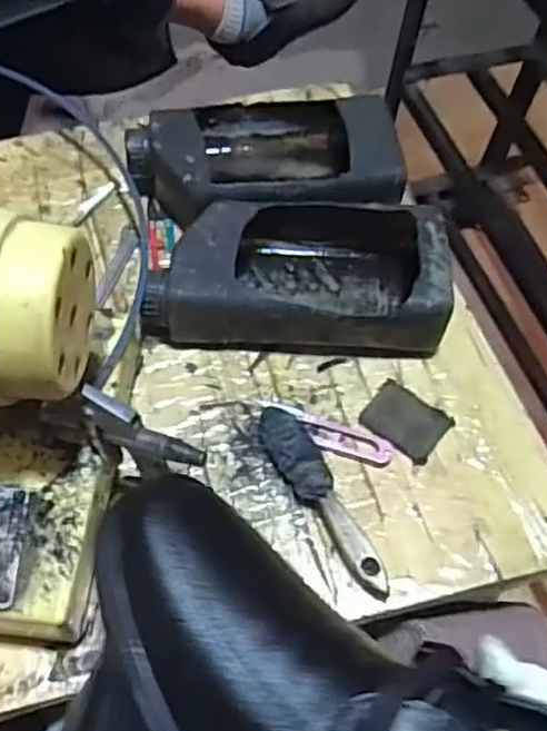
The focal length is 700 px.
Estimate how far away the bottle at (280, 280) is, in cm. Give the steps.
Opposite edges: (148, 274), (452, 284)
Actual size across the view ≈ 23.4 cm
Size in the image = √((452 − 148)² + (284 − 274)²) = 304 px
Distance = focal length × actual size ÷ size in the image = 700 × 23.4 ÷ 304 = 53.9 cm
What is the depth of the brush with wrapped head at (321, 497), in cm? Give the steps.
Opposite edges: (270, 405), (374, 596)
Actual size across the view ≈ 14.5 cm
Size in the image = √((374 − 270)² + (596 − 405)²) = 217 px
Distance = focal length × actual size ÷ size in the image = 700 × 14.5 ÷ 217 = 46.8 cm
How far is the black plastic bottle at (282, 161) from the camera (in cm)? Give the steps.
Opposite edges: (130, 173), (398, 140)
Actual size across the view ≈ 23.0 cm
Size in the image = √((398 − 130)² + (173 − 140)²) = 270 px
Distance = focal length × actual size ÷ size in the image = 700 × 23.0 ÷ 270 = 59.6 cm
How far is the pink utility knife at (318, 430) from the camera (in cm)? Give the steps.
Opposite edges: (260, 407), (394, 448)
Actual size across the view ≈ 9.9 cm
Size in the image = √((394 − 260)² + (448 − 407)²) = 140 px
Distance = focal length × actual size ÷ size in the image = 700 × 9.9 ÷ 140 = 49.5 cm
